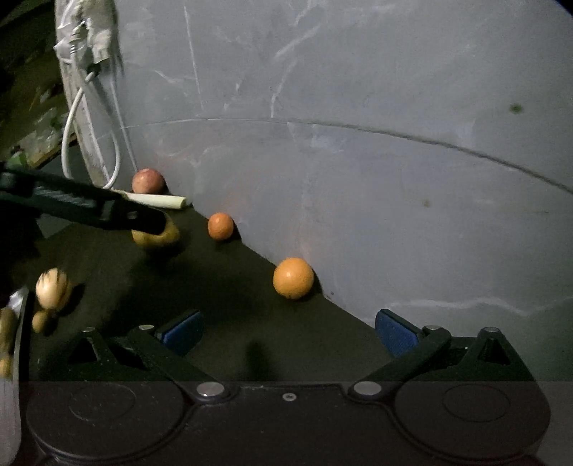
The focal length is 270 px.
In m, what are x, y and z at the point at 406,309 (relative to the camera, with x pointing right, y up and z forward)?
(0.082, -0.044, 0.172)

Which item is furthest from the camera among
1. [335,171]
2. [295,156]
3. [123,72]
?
[123,72]

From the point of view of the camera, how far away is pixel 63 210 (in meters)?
0.102

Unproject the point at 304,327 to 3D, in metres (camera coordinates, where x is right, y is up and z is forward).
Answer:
(0.012, -0.064, 0.208)

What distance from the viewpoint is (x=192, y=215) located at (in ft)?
1.264

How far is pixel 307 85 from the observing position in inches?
5.60

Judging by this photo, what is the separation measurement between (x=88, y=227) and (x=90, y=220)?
1.360 ft

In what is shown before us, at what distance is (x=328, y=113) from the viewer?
14.3 cm

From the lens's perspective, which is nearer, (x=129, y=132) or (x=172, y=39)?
(x=172, y=39)

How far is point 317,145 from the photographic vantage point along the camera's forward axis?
6.43 inches

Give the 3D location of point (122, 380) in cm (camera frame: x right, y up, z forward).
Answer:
(-4.2, -3.4, 5.2)

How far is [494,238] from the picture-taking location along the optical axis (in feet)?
0.336

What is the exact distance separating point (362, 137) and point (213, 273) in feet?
0.668

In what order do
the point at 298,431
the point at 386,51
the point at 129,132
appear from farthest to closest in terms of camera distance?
the point at 129,132 > the point at 386,51 > the point at 298,431

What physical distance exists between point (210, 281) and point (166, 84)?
266mm

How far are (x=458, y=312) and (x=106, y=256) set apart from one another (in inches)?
16.56

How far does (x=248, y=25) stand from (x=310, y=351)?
245 mm

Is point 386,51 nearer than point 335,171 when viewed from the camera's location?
Yes

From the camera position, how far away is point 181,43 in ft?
0.697

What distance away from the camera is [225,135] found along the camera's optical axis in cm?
23.9

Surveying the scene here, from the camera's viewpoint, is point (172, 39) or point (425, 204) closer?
point (425, 204)

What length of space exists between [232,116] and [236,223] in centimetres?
13.2

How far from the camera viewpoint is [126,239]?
14.07 inches
